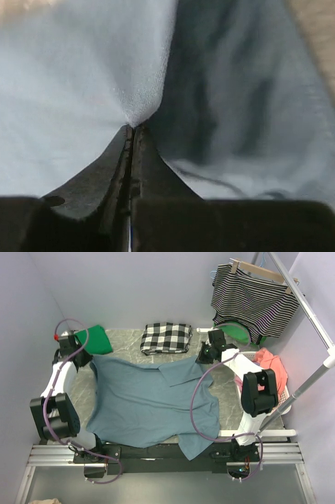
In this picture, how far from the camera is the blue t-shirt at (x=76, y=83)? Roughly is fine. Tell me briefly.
Around 10 inches.

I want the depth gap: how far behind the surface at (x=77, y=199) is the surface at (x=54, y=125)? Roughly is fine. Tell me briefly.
By about 8 inches.

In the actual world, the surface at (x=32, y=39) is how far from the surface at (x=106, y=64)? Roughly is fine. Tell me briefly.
Roughly 3 inches in a straight line.

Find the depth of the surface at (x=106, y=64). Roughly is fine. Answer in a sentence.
The camera is 10 inches from the surface at (x=106, y=64).

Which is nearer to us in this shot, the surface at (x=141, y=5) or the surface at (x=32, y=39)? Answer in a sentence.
The surface at (x=141, y=5) is closer.

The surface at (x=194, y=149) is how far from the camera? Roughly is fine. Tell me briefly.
About 10 inches from the camera.

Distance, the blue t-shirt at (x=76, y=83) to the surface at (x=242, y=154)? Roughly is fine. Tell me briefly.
Close to 5 inches.

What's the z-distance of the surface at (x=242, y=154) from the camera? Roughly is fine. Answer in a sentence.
The camera is 9 inches from the surface at (x=242, y=154).

